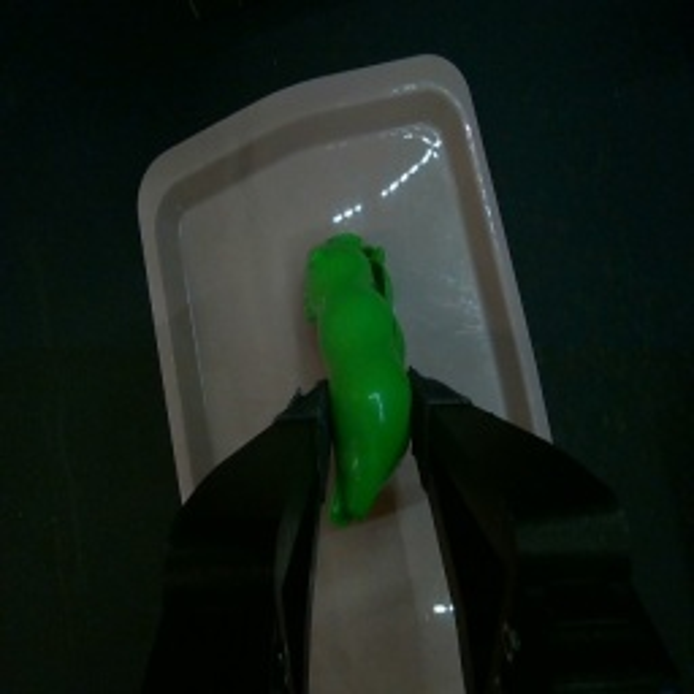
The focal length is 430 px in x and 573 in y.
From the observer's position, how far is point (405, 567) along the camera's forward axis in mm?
175

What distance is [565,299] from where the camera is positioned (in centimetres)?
17.4

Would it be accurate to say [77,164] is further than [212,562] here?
Yes

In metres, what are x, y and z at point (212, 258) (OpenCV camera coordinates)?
(-0.060, -0.029, 0.188)

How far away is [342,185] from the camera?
0.18 meters

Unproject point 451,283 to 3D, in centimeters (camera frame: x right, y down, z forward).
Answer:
(4.2, -1.9, 17.6)

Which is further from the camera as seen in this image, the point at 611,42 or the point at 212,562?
the point at 611,42

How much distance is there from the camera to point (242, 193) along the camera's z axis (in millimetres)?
189

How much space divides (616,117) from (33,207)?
262 mm

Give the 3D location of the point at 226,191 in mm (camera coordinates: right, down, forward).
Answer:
(-55, -51, 189)

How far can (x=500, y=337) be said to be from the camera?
0.555ft

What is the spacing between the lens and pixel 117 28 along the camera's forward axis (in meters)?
0.20

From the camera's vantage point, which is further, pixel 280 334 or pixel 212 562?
pixel 280 334

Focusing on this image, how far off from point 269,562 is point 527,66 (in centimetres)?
18.7

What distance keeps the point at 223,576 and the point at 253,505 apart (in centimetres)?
1.1

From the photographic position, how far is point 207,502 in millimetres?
78

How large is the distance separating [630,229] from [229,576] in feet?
0.60

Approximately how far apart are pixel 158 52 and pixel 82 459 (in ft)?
0.47

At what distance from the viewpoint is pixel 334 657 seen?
17.6cm

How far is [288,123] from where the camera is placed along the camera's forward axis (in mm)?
174

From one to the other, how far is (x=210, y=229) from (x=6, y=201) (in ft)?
0.33
